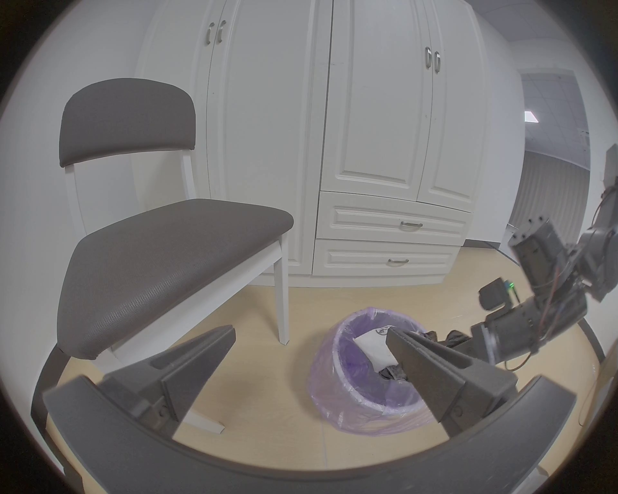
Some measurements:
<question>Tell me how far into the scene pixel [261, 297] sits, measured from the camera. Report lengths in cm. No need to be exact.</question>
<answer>70 centimeters.</answer>
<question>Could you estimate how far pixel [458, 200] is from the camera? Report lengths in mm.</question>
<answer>587 millimeters.</answer>
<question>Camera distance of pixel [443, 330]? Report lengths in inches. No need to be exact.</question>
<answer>21 inches.</answer>
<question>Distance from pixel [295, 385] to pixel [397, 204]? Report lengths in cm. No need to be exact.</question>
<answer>71 centimeters.</answer>
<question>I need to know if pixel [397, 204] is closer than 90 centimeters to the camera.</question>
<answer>Yes.</answer>
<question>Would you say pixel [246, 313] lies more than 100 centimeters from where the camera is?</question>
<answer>No.</answer>
